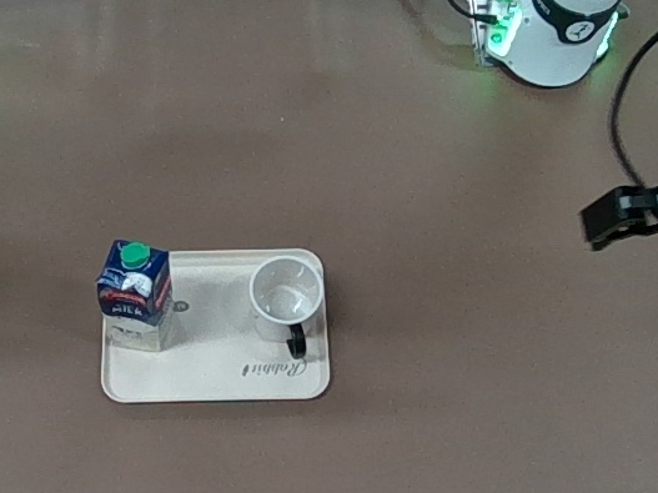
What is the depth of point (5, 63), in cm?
129.4
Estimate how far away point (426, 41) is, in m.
1.305
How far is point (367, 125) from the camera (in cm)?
124.6
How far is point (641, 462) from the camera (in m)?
1.054
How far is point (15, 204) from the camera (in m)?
1.213
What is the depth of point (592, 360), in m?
1.099
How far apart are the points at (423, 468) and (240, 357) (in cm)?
27.9
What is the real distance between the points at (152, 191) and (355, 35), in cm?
42.2
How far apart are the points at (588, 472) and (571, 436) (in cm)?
5.0
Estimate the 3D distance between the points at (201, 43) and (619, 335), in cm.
75.4
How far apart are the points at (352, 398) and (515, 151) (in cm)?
46.5
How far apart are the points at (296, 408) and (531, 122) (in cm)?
58.1
